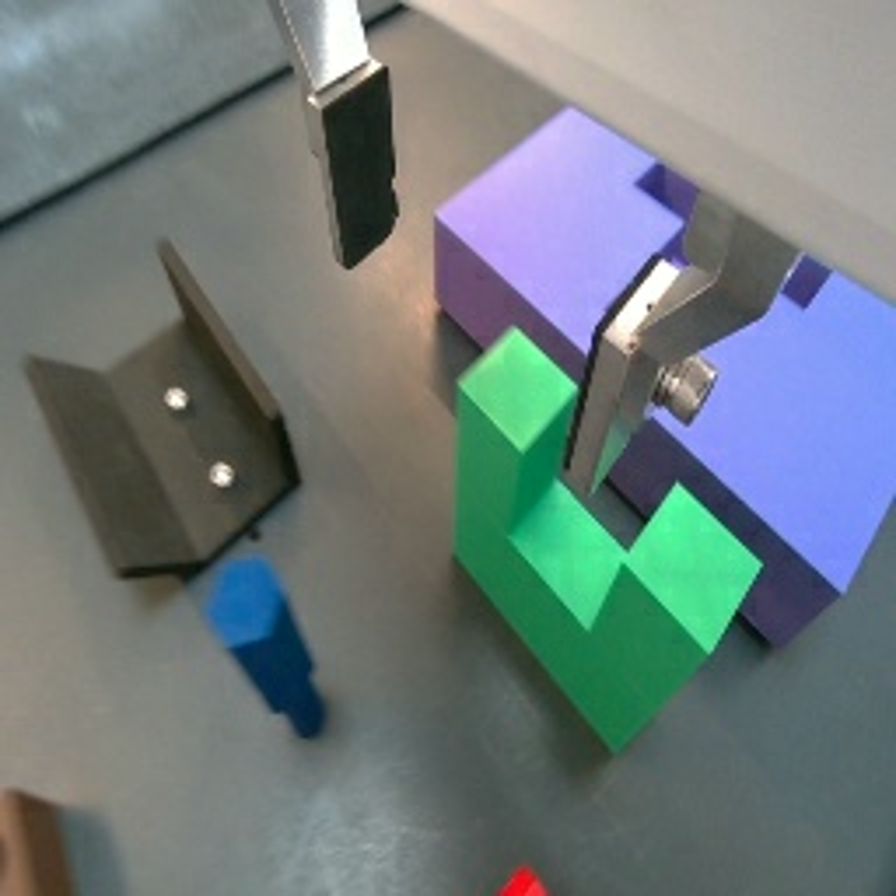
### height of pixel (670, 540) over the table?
10 centimeters

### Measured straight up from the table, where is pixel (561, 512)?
5 centimeters

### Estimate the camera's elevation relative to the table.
25 centimeters

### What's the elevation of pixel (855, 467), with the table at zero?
5 centimeters

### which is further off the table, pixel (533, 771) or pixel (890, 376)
Pixel (890, 376)

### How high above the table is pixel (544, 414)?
10 centimeters

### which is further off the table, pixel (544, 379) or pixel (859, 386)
Pixel (544, 379)

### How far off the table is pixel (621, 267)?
5 centimeters

